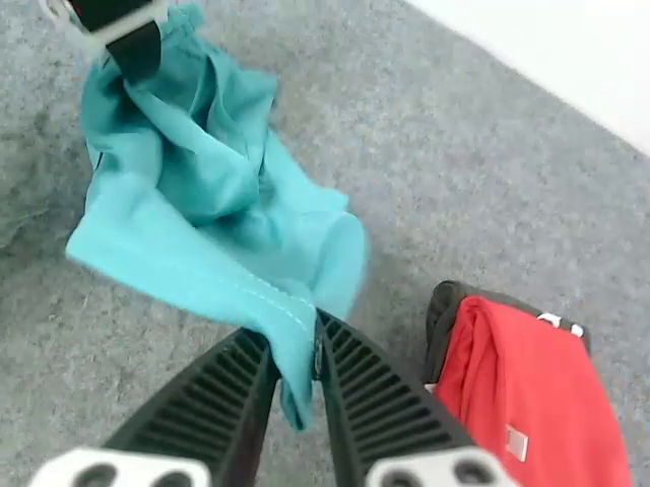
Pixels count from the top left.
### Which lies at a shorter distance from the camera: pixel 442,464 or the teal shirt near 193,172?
pixel 442,464

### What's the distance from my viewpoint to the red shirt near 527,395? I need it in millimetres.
280 mm

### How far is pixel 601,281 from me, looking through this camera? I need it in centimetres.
41.6 cm

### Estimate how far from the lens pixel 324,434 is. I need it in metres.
0.287 m

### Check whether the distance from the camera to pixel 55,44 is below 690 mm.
yes

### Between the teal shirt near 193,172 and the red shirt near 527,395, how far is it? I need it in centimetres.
23.8 cm

